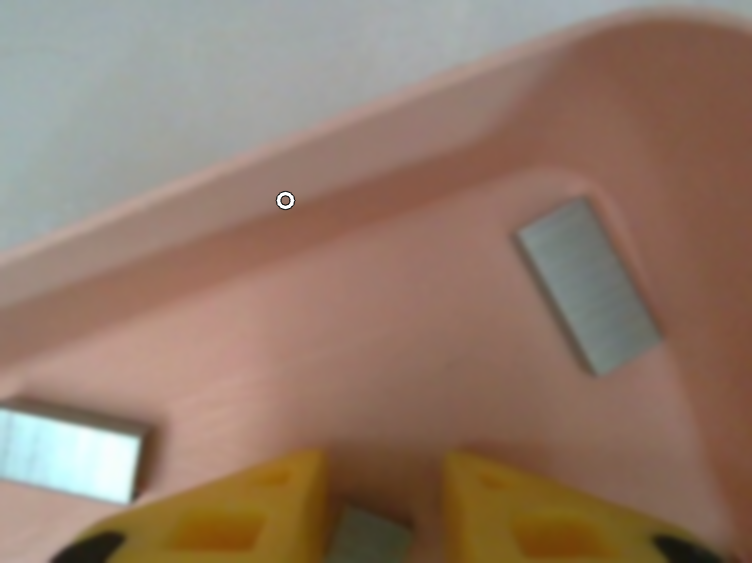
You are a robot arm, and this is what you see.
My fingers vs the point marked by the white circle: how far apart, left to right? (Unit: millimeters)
left 12 mm

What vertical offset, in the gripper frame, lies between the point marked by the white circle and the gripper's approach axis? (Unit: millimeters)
up 53 mm

